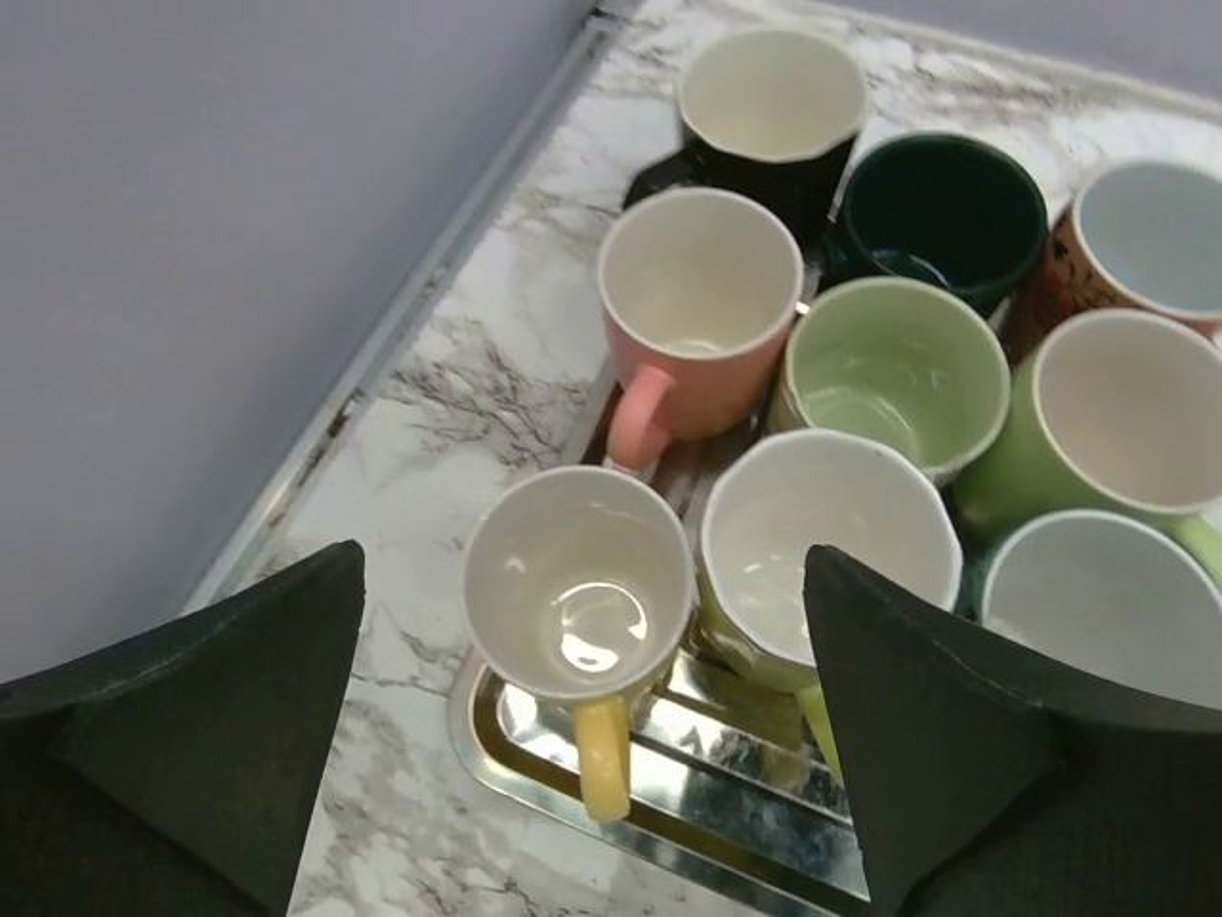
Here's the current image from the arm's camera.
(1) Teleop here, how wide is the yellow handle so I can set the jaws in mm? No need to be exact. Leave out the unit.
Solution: 15
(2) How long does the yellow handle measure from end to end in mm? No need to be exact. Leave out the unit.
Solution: 38
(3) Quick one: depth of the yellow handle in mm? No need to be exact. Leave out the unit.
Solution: 237
